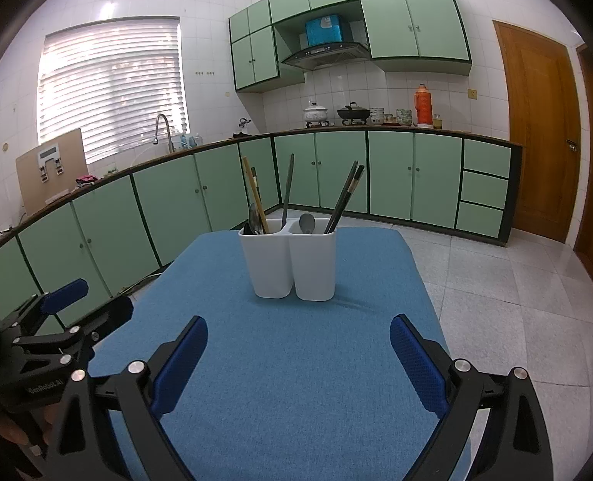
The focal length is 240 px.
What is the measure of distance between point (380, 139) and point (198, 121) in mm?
1672

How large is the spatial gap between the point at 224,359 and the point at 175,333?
0.366 ft

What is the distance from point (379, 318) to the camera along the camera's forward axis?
32.4 centimetres

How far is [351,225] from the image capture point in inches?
72.58

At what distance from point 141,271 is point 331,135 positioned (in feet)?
5.725

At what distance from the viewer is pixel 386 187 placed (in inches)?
66.86

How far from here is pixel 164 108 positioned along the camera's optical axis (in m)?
1.634

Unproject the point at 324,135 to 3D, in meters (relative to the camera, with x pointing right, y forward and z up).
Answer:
(0.231, 1.802, 0.867)

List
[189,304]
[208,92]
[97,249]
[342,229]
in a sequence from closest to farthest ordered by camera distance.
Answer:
[189,304], [342,229], [97,249], [208,92]

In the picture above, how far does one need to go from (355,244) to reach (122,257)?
1.419 meters

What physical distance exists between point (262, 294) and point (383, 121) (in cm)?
173.2

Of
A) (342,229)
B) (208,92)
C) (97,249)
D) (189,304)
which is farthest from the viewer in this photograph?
(208,92)

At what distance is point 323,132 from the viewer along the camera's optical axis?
70.63 inches

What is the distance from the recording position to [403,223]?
1.736 m

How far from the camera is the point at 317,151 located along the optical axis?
1911mm

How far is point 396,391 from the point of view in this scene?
213 millimetres

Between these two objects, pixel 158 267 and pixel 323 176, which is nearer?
pixel 158 267

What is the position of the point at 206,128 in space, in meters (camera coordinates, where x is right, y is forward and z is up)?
(-0.891, 2.049, 1.129)

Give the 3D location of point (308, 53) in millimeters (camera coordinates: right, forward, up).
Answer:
(101, 1571, 1631)

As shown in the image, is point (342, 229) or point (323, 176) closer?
point (342, 229)

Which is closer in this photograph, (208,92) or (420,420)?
(420,420)

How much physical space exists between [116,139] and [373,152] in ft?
6.689

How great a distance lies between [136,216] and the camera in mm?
1244
